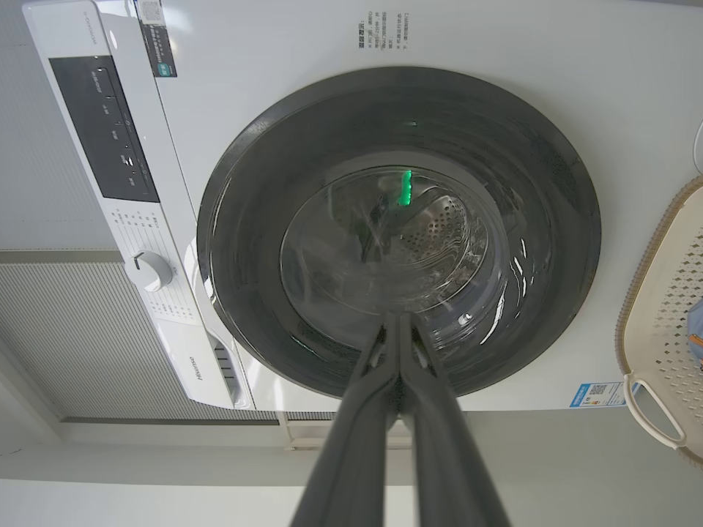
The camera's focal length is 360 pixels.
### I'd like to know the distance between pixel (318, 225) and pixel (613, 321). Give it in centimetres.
45.4

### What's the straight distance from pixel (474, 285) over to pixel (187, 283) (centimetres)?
38.4

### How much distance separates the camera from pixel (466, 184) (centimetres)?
39.7

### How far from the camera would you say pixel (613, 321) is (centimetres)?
49.7

